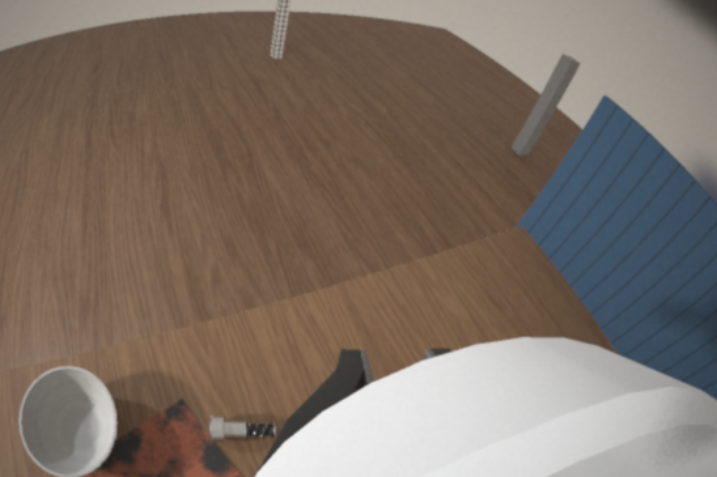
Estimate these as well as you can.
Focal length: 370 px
Prompt: To center the bolt on the gripper's axis, what sideways and vertical motion is required?
Response: Move 12.9 cm to the left and 15.4 cm down to align with the bolt.

Prompt: To center the bowl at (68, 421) on the gripper's axis, what sideways and vertical motion is required?
Response: Move 34.1 cm to the left and 16.2 cm down to align with the bowl.

Prompt: How far should you strafe to line up with the surface at (293, 352)?
Response: For the surface at (293, 352): 7.8 cm to the left.

Prompt: Along the gripper's forward direction, how far do the fingertips have left to the bolt?
Response: The bolt: 20.8 cm.

